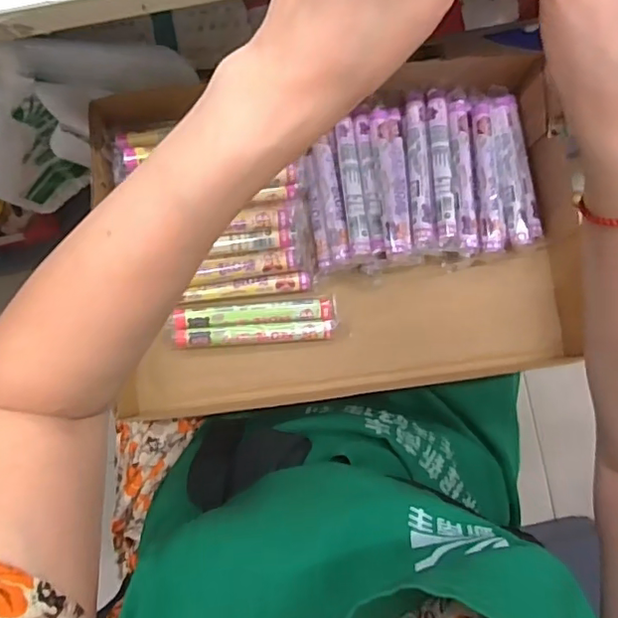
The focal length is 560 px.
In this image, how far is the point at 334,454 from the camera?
1.398 ft

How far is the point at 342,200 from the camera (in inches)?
20.32

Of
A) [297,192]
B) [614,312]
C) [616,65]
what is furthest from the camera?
[297,192]

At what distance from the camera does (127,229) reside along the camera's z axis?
24.1 centimetres

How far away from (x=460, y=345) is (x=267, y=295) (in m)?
0.191

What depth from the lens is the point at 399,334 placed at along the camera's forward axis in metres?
0.537

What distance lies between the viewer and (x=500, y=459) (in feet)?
1.784

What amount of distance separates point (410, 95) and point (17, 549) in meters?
0.479

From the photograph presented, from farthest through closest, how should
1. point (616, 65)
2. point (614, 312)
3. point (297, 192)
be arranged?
1. point (297, 192)
2. point (614, 312)
3. point (616, 65)

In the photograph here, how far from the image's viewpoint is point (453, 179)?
1.721 ft

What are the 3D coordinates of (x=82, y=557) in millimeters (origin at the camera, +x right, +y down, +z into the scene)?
(-103, 114, 257)

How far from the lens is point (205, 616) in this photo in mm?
231

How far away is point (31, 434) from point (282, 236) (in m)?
0.304

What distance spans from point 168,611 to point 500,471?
1.282 feet

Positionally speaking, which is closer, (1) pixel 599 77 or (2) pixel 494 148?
(1) pixel 599 77

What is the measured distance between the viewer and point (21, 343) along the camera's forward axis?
25.2cm

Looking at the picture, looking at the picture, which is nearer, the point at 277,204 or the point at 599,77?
the point at 599,77

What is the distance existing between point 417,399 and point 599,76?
1.161ft

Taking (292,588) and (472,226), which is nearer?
(292,588)

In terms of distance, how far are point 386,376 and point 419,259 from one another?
11.4 cm

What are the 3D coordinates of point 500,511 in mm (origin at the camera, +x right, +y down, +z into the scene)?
(178, 188, 523)

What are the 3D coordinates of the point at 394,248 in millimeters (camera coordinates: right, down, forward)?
(76, -53, 497)

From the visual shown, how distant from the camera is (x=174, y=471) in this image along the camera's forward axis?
499mm
